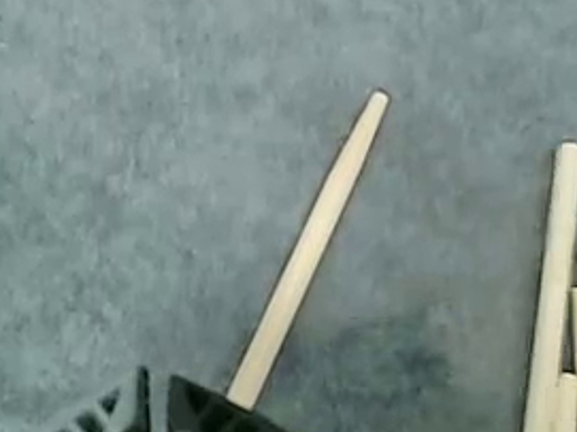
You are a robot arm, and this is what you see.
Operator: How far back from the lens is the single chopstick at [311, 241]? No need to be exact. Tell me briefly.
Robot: The single chopstick at [311, 241] is at a depth of 0.21 m.
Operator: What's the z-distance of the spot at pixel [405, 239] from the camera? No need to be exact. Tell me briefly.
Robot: In camera coordinates, the spot at pixel [405, 239] has a depth of 0.21 m.
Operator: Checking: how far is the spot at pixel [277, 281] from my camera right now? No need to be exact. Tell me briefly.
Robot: The spot at pixel [277, 281] is at a depth of 0.20 m.
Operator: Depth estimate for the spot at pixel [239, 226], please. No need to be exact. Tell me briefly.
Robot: Measured from the camera, the spot at pixel [239, 226] is 0.20 m away.
